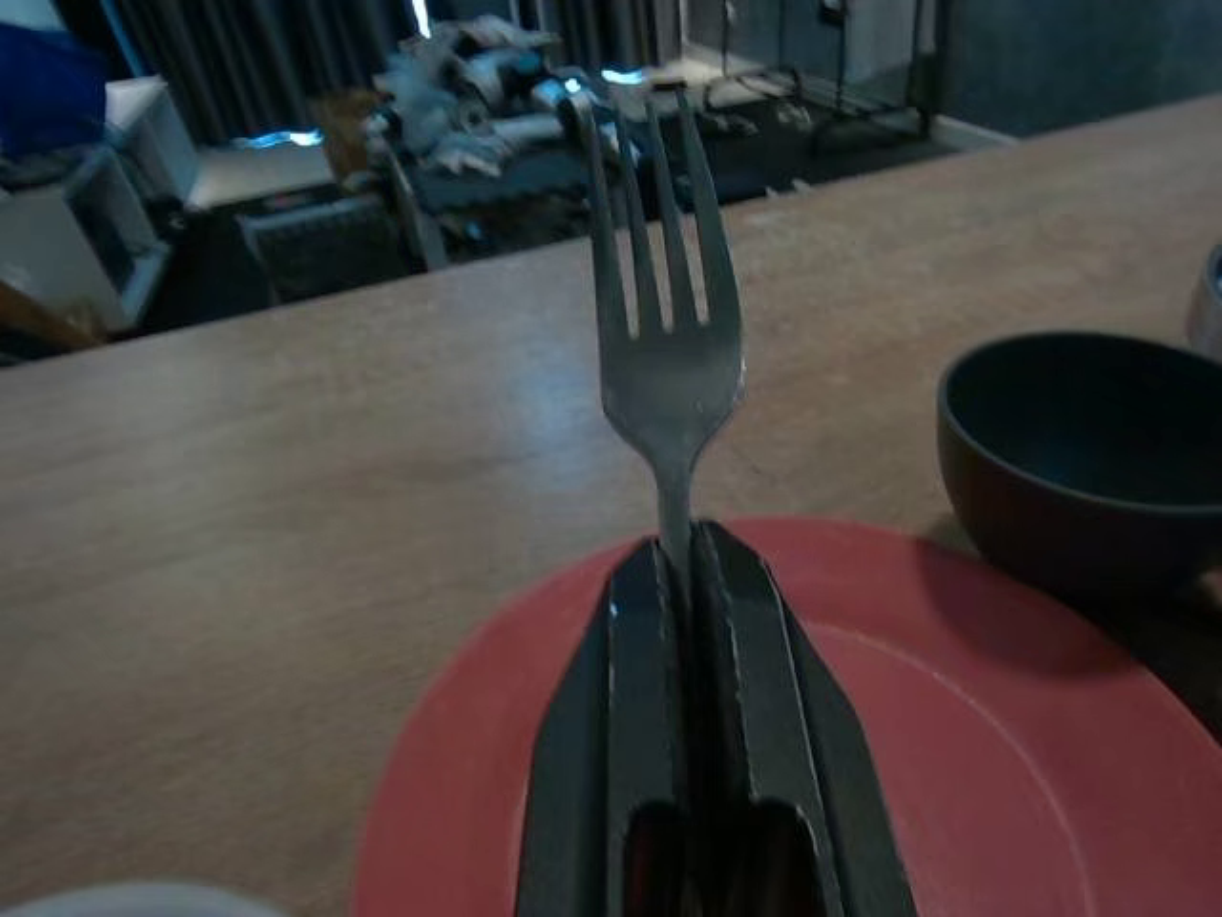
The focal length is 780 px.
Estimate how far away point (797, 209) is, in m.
0.541
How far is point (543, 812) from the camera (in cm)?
6.7
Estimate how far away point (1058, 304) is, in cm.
38.9
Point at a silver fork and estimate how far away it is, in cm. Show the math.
Location: (673, 377)
Opposite edges: (600, 350), (740, 341)
Size in pixels = sqrt((740 - 600)^2 + (350 - 341)^2) = 140 px
Physical size ≈ 2.3 cm
Depth = focal length * physical size / size in pixels = 780 * 2.3 / 140 = 12.8 cm
